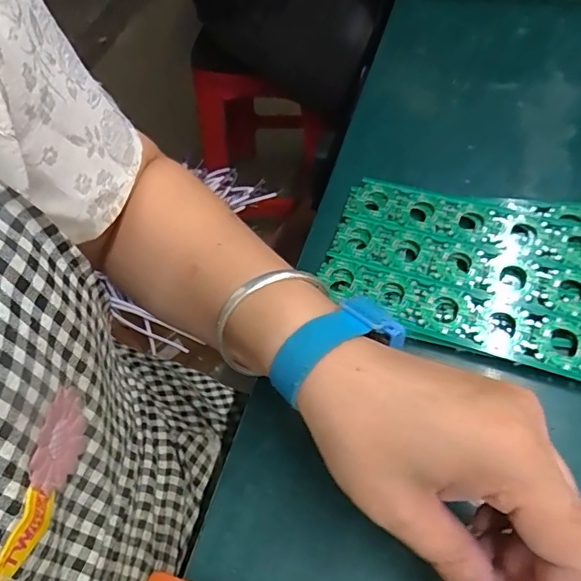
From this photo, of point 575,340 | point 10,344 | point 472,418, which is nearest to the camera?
point 10,344

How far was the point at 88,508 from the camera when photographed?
0.202m

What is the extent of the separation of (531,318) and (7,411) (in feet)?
0.966

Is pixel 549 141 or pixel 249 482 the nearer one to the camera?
pixel 249 482

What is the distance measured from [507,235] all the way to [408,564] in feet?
0.752

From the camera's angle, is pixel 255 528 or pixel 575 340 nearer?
pixel 255 528

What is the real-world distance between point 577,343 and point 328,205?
0.192m

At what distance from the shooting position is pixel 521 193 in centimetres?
39.5

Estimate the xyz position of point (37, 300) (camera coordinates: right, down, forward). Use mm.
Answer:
(-94, 4, 174)

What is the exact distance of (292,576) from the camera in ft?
0.777

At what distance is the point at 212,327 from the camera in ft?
0.864

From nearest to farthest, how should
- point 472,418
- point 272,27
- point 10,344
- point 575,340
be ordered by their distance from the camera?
1. point 10,344
2. point 472,418
3. point 575,340
4. point 272,27

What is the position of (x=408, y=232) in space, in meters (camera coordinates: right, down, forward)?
(0.081, -0.039, 0.361)

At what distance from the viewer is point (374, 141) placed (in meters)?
0.435

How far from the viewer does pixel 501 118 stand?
17.86 inches

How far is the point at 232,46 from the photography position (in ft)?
3.215

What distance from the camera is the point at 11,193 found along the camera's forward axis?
0.550ft

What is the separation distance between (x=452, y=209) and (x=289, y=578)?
27.0 centimetres

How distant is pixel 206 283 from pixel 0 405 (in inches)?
5.19

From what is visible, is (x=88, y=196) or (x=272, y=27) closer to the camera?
(x=88, y=196)

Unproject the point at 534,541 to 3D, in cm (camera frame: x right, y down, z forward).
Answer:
(8.1, 8.5, 16.7)

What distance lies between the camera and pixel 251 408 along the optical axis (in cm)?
27.9

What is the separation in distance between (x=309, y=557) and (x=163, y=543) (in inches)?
3.55
